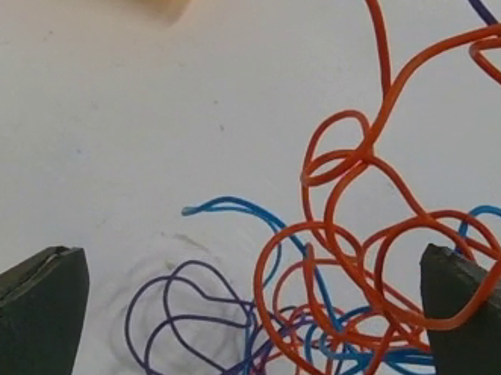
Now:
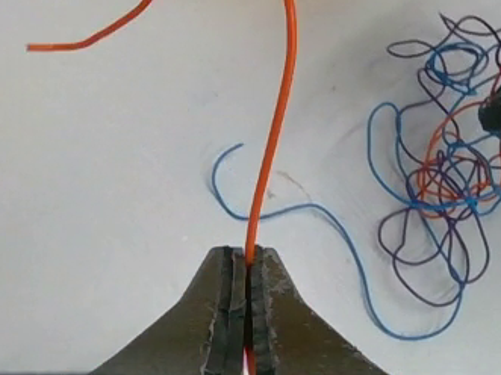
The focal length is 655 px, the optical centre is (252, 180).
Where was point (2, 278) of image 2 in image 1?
out of view
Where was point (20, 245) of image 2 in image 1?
out of view
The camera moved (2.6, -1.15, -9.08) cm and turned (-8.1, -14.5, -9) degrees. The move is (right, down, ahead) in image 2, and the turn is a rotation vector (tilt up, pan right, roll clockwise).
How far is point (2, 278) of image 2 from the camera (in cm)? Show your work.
Same point in image 1: out of view, so can't triangulate
Depth by eye: about 35.3 cm
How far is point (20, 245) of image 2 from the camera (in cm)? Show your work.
Same point in image 1: out of view, so can't triangulate
Depth by eye: about 36.0 cm
